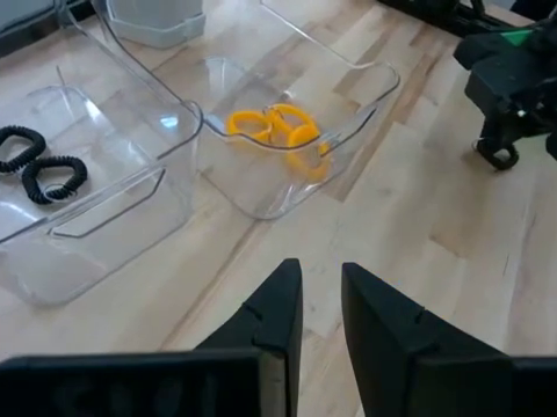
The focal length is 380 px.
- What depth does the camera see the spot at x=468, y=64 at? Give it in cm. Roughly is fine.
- Estimated at 40 cm.
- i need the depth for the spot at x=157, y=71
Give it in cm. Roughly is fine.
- That's 45 cm.
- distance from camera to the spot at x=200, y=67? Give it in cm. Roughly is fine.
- It's roughly 46 cm from the lens.
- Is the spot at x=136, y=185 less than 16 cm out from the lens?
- no
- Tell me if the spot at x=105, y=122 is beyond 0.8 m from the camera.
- no
